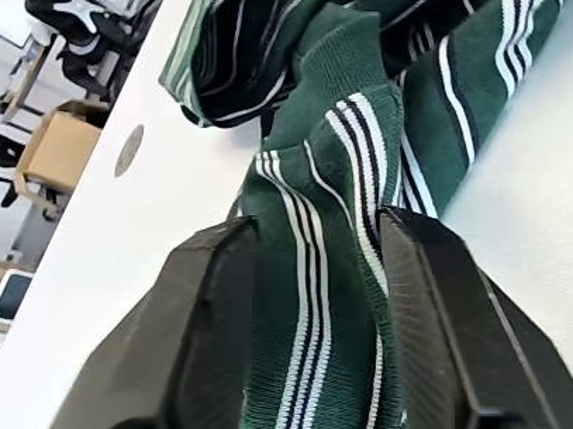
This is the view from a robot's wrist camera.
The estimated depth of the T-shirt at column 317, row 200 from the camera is 137 mm.
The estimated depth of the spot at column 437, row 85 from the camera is 138 mm.
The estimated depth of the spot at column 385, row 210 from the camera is 94 mm.
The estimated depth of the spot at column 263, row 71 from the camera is 211 mm.
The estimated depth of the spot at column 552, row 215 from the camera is 123 mm.
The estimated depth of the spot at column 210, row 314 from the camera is 65 mm.
